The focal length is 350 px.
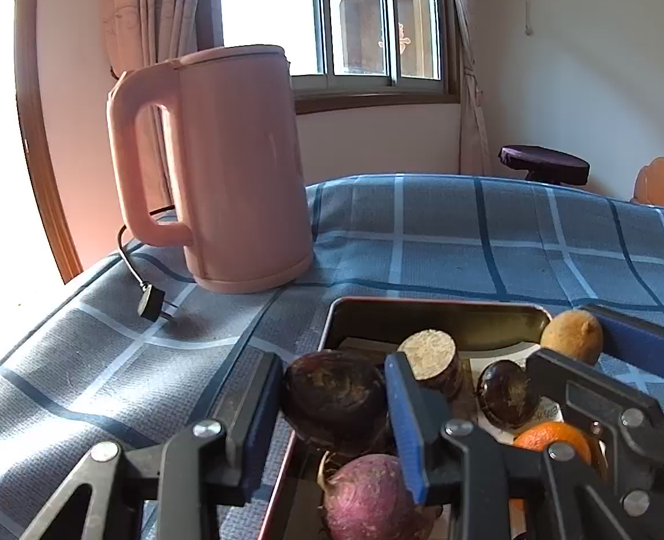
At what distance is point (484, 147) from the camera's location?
2173 millimetres

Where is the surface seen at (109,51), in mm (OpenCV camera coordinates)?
(-577, -567, 634)

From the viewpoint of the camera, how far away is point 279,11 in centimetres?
108.1

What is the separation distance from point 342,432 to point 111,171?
3.247 ft

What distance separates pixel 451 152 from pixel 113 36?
2.098 metres

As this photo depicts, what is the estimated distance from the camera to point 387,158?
1.678 metres

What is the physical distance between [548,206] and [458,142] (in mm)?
2119

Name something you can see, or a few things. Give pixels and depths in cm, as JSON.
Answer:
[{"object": "tray", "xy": [434, 316], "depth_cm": 22.7}, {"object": "dark round stool", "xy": [542, 163], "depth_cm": 168.2}, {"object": "dark fruit", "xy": [335, 400], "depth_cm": 10.5}, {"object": "pink kettle", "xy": [224, 168], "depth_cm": 28.2}]

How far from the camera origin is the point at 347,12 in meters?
1.330

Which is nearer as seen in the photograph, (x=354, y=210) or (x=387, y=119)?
(x=354, y=210)

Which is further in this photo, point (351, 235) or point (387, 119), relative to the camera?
point (387, 119)

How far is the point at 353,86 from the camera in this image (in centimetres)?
145.9

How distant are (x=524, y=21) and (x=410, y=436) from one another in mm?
2789

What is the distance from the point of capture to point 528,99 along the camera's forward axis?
2006 mm

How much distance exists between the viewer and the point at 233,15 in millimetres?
950

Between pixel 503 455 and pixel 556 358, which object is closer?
pixel 503 455

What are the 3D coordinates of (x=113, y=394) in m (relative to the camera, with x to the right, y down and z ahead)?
(-0.156, 0.088, 0.201)

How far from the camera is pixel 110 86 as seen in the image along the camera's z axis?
27.38 inches
